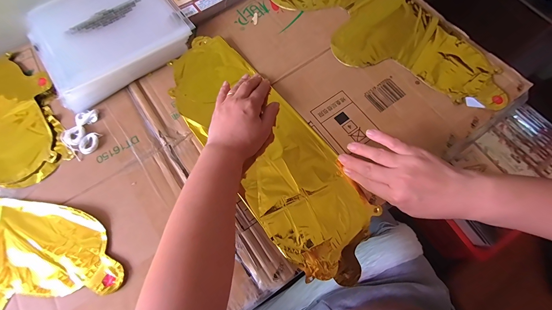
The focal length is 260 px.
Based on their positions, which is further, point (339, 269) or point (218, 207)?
point (339, 269)

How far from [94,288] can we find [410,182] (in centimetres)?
39.9

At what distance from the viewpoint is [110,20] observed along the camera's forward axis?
0.447 m

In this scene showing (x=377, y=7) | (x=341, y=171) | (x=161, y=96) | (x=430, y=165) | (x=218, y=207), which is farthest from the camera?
(x=377, y=7)

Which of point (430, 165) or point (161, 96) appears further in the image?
point (161, 96)

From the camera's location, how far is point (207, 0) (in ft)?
1.514

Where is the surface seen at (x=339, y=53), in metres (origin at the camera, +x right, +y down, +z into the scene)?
(0.108, -0.172, 0.434)

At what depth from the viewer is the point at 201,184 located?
28.2 cm

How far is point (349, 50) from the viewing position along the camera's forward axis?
433mm

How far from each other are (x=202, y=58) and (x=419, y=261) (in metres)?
0.548

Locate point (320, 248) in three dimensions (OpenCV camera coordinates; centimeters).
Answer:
(5.7, 12.1, 32.9)

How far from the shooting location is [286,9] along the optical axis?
47.6cm

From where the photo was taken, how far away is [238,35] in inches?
18.06

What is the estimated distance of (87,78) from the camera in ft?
1.303

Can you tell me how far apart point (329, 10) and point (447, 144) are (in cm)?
30.4

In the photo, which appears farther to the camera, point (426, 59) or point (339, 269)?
point (426, 59)

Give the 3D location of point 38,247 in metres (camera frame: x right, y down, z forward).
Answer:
(-0.316, 0.123, 0.340)

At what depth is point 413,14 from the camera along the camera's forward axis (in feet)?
1.504

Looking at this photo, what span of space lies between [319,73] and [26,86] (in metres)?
0.489

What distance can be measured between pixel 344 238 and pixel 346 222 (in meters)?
0.020

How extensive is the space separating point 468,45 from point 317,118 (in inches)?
11.55

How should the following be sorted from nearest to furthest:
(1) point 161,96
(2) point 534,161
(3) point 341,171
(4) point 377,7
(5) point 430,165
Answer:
(5) point 430,165 → (3) point 341,171 → (1) point 161,96 → (4) point 377,7 → (2) point 534,161

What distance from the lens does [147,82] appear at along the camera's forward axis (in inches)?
16.89
